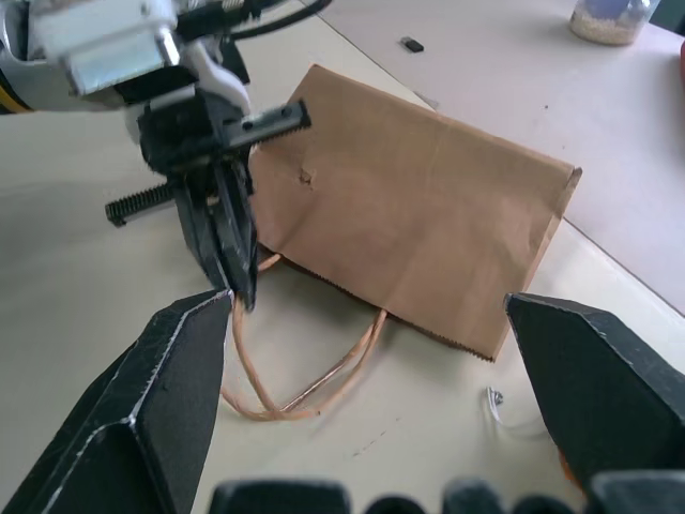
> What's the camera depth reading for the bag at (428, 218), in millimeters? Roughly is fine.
259 mm
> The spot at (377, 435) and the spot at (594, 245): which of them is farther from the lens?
the spot at (594, 245)
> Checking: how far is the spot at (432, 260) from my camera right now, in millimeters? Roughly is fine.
251 mm
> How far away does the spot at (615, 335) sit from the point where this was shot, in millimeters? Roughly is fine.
70 mm
